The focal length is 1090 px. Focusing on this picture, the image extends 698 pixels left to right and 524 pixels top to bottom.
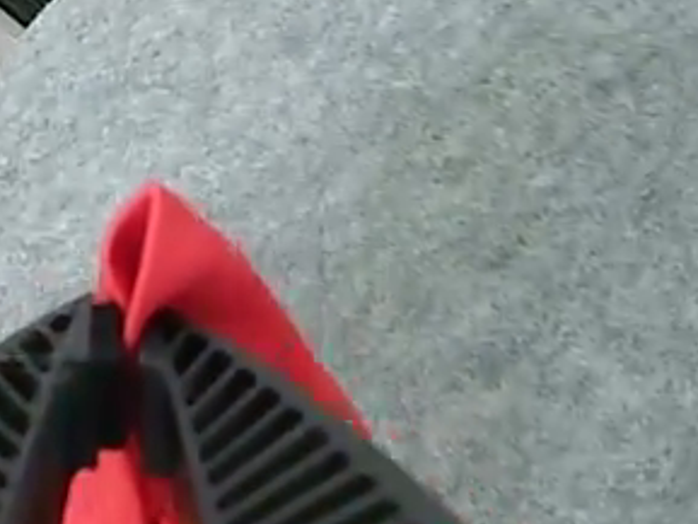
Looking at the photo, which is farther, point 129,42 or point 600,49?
point 129,42

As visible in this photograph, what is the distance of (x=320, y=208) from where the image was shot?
1.048 ft

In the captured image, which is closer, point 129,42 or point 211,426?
point 211,426

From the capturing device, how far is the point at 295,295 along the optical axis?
1.031 feet

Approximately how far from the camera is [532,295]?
294 millimetres

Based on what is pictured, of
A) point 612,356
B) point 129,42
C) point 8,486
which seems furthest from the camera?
point 129,42

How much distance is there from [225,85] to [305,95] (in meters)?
0.028

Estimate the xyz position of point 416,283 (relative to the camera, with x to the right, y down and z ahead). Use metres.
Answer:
(0.018, 0.006, 0.304)

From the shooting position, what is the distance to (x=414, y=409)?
0.295 m

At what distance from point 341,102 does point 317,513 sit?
0.239 m

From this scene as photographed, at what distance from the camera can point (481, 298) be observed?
29.8 cm

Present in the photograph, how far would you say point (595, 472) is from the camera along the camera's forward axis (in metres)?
0.278

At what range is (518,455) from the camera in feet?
0.931

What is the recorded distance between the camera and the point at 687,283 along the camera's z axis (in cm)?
28.4

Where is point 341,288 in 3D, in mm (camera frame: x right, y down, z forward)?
(-2, 7, 310)

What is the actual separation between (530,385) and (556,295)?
2.4 cm

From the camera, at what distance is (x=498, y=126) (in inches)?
12.20

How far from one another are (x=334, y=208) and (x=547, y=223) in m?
0.059

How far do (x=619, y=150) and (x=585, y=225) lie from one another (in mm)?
22

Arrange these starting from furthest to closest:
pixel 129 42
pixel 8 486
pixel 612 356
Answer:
pixel 129 42, pixel 612 356, pixel 8 486

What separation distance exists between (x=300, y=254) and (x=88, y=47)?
4.52 inches

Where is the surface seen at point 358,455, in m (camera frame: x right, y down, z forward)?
(0.001, 0.017, 0.103)

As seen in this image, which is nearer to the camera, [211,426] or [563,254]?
[211,426]
